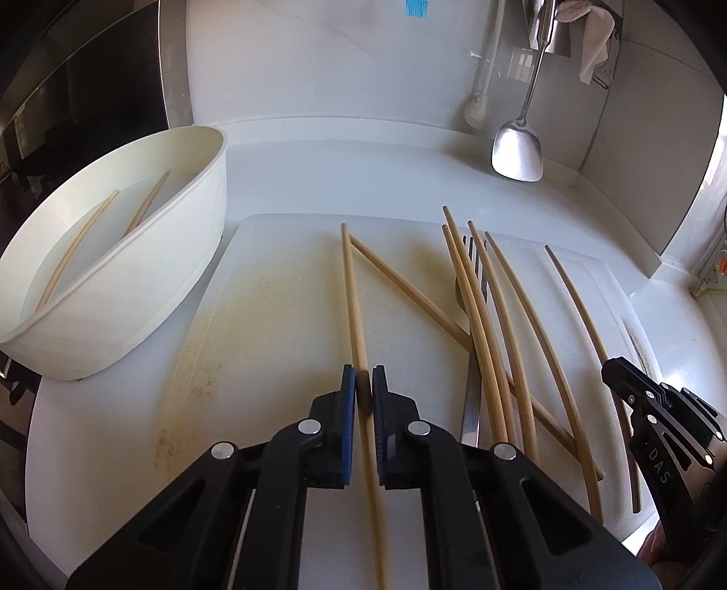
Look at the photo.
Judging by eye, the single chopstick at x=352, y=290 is 6.4 in from the camera.
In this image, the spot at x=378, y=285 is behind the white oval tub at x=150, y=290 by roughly 2.1 in.
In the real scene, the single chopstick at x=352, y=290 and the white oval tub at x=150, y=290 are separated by 4.7 in, point to point.
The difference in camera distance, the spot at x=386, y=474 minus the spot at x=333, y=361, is -3.0 in.
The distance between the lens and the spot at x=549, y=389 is 5.3 in.
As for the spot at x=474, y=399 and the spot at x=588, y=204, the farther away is the spot at x=588, y=204.
